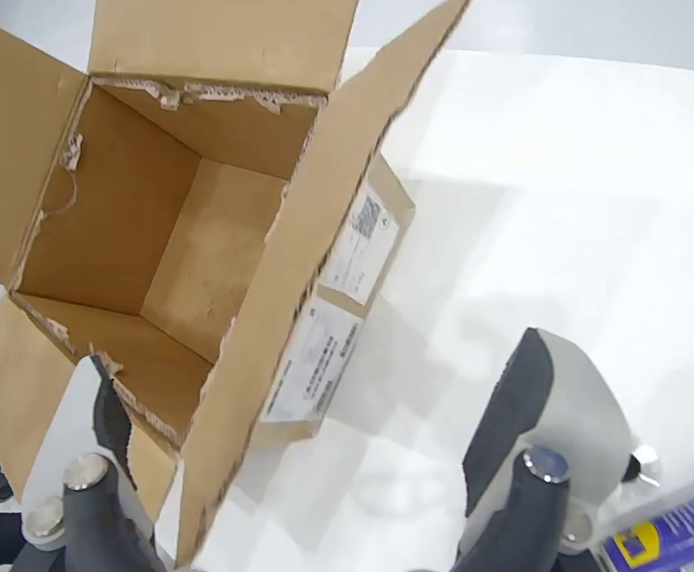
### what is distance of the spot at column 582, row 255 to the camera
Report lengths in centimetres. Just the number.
30.9

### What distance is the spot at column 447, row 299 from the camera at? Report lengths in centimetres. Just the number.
34.9

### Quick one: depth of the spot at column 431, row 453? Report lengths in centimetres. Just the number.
32.7

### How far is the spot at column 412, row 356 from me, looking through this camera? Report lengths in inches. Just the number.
13.8

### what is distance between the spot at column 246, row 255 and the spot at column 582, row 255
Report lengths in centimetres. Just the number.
31.9

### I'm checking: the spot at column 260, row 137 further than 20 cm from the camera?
Yes

